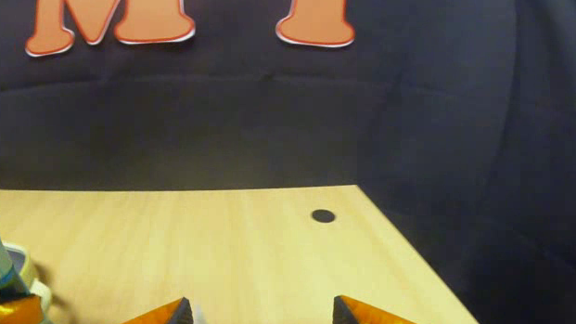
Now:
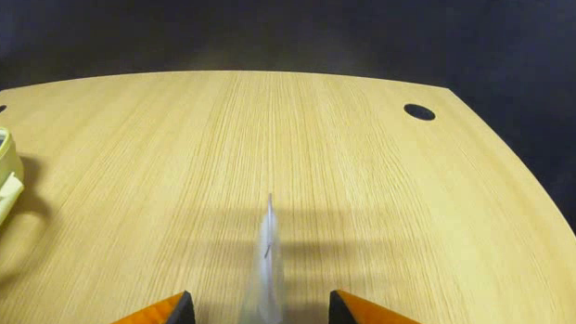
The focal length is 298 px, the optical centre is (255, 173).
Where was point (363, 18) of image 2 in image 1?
[277, 142]
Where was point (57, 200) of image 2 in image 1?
[69, 296]
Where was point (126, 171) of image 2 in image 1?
[114, 277]
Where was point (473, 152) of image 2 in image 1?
[366, 240]
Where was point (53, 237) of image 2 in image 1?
[72, 323]
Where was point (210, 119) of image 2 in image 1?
[166, 236]
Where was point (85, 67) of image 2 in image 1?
[61, 182]
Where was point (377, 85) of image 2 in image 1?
[292, 194]
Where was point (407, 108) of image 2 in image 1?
[314, 214]
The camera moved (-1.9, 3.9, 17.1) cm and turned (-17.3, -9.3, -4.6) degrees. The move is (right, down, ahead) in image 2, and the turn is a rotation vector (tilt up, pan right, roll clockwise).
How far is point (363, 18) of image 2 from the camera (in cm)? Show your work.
Match in image 1: (277, 142)
Lens distortion: too large to triangulate
Depth by eye ≈ 42.3 cm
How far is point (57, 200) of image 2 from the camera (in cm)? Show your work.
Match in image 1: (69, 296)
Lens distortion: too large to triangulate
Depth by eye ≈ 27.2 cm
